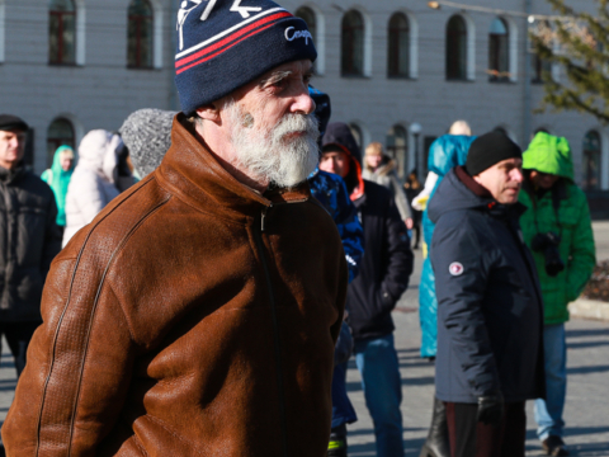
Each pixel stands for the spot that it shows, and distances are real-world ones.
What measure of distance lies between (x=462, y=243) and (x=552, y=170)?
4879 millimetres

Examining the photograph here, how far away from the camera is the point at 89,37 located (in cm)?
6693

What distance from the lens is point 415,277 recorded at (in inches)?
1328

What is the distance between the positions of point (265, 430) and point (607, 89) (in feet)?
168

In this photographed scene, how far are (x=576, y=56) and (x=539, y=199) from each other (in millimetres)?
43592

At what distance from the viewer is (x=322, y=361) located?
4578 millimetres

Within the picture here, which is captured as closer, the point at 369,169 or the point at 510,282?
the point at 510,282

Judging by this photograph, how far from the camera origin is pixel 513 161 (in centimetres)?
933

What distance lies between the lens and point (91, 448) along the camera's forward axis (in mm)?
4324

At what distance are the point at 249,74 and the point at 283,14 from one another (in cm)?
20

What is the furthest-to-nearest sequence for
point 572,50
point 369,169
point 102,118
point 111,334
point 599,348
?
point 102,118 > point 572,50 > point 369,169 > point 599,348 > point 111,334

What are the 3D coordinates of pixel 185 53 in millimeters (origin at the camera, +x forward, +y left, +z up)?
(4518, 244, 359)

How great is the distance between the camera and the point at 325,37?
7199 cm

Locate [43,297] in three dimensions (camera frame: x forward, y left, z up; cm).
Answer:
(443, 52, -14)

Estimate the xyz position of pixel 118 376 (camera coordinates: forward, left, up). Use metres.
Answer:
(4.25, 0.36, -0.29)

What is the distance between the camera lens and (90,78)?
6698cm

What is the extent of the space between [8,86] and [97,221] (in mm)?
61684

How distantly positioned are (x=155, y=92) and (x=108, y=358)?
64801mm

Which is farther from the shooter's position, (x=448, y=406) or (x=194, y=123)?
(x=448, y=406)

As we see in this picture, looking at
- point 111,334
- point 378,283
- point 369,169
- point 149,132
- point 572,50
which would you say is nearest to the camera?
point 111,334

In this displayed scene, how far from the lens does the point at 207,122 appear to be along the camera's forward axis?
4.56 metres

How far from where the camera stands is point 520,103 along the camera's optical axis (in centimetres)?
7758

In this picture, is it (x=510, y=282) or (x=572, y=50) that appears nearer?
(x=510, y=282)
